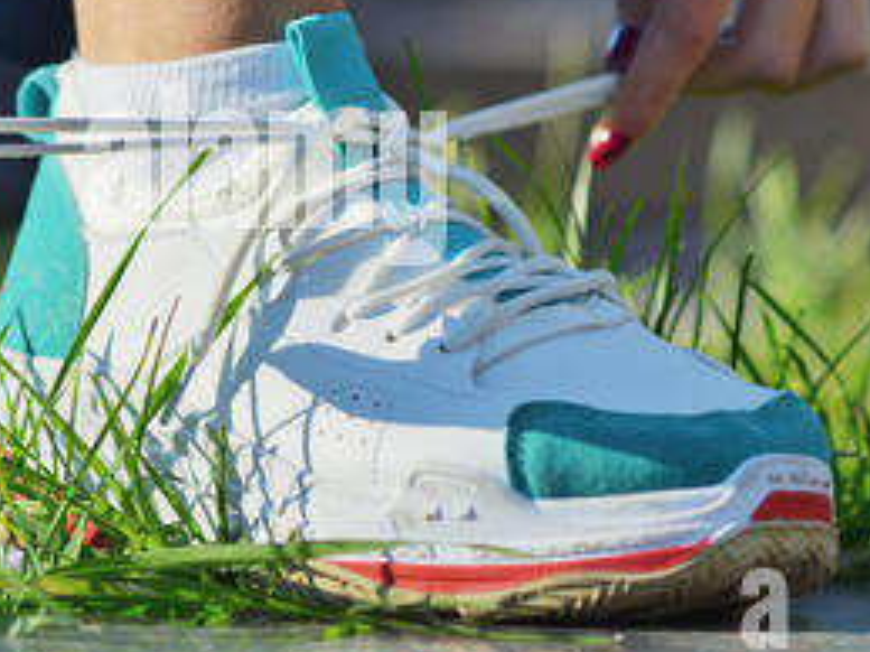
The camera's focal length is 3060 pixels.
What is the depth value of the white sneaker @ [408, 371] (inches)? Reply in plain English.
=> The white sneaker @ [408, 371] is at a depth of 30.3 inches.
What is the depth value of the point at [404, 485] (inches)? Reply in plain English.
=> The point at [404, 485] is at a depth of 29.8 inches.
What is the depth value of the point at [48, 525] (inches)? Reply in plain English.
=> The point at [48, 525] is at a depth of 30.2 inches.
What is the depth value of the point at [89, 364] (inches)? Reply in plain English.
=> The point at [89, 364] is at a depth of 31.9 inches.
What is the depth value of the point at [582, 408] (inches)? Reply in plain English.
=> The point at [582, 408] is at a depth of 29.6 inches.
Can you estimate how far the point at [89, 364] is from the white sneaker @ [408, 371] (inches)? Reply in plain English.
=> The estimated distance from the point at [89, 364] to the white sneaker @ [408, 371] is 3.6 inches.
